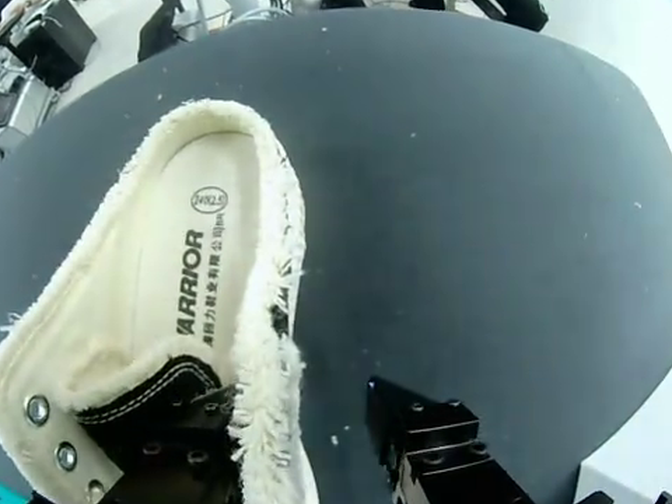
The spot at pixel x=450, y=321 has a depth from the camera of 13.6cm.
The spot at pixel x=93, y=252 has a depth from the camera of 8.0cm.
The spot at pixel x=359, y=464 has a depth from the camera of 12.1cm.
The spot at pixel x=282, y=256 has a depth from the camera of 7.7cm.
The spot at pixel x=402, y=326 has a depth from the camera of 13.5cm.
